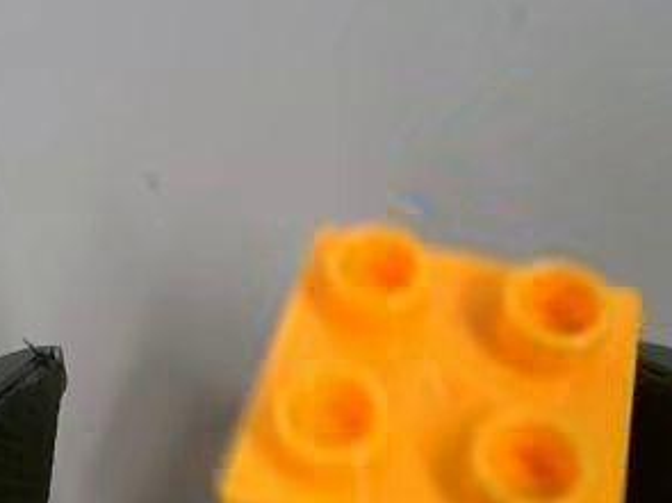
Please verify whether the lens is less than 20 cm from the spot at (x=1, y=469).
Yes.

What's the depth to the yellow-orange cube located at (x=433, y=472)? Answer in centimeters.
7.5 cm.

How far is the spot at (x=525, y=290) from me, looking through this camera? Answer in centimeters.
8.1 cm.

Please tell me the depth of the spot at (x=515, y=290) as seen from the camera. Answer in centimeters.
8.0 cm.

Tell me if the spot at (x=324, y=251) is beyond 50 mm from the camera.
Yes.

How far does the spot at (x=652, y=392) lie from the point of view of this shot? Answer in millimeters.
89 mm.

